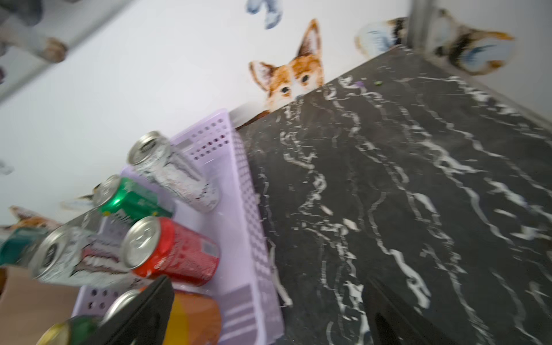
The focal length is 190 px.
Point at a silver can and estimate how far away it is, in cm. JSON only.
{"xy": [156, 159], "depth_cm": 24.9}
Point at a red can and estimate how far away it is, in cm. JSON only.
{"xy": [162, 248], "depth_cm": 20.9}
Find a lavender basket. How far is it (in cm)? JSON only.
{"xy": [240, 286], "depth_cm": 26.4}
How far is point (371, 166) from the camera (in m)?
0.275
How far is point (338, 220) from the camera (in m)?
0.255
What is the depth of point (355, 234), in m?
0.238
